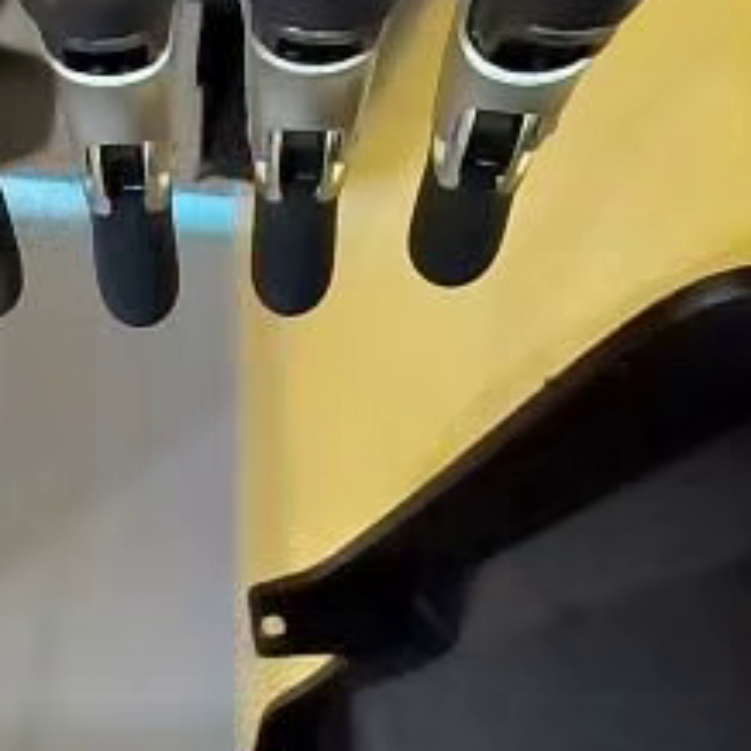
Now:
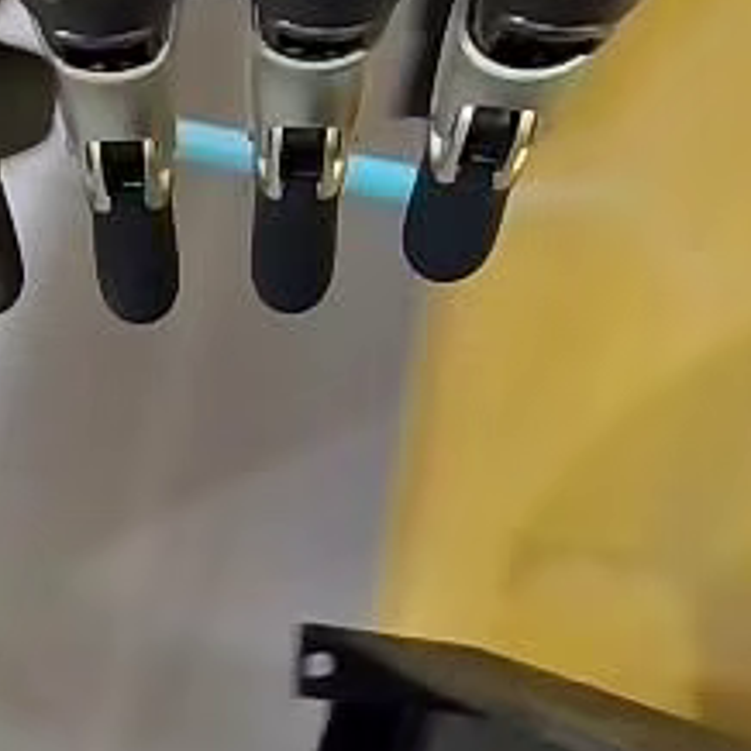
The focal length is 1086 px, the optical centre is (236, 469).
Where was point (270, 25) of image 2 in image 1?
on the gripper
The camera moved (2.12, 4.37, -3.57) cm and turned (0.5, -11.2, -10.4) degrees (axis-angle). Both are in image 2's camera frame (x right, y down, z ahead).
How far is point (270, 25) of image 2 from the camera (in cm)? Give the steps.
Match in image 1: it moves with the camera, so can't triangulate
Estimated depth ≈ 14.3 cm
